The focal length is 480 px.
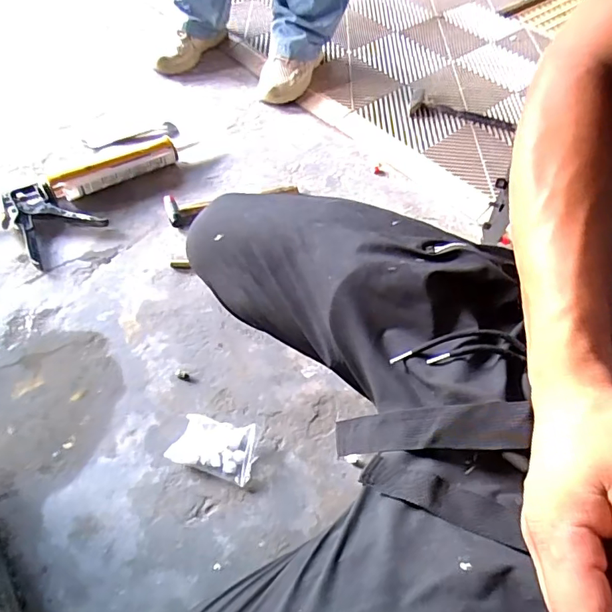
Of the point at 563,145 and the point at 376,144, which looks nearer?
the point at 563,145

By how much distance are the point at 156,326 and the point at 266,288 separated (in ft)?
1.02

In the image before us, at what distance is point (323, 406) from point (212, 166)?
0.55 metres

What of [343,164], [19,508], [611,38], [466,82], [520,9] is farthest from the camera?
[520,9]

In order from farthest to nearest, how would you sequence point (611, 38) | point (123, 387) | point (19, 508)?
point (123, 387) > point (19, 508) > point (611, 38)

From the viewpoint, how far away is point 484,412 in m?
0.34

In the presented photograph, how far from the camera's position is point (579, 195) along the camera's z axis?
11.75 inches

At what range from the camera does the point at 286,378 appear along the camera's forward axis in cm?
67.8

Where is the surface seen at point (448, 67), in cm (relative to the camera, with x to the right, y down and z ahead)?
(36.9, -61.8, 123.6)

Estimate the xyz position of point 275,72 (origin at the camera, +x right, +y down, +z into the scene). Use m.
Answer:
(-0.072, -0.543, 1.106)

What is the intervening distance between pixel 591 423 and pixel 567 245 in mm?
109

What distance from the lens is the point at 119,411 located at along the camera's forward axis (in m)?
0.65

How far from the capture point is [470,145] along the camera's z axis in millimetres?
1031

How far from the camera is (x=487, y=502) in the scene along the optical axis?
0.33 m

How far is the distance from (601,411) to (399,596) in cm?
16.0

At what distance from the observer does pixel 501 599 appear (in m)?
0.28

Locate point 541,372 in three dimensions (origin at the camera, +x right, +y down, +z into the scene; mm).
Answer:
(138, 39, 280)

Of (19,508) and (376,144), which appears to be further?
(376,144)

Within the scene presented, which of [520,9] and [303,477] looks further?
[520,9]

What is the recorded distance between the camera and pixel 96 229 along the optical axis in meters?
0.84

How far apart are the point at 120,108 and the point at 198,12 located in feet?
1.06

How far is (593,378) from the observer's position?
0.858 ft

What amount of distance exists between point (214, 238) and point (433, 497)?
0.34m
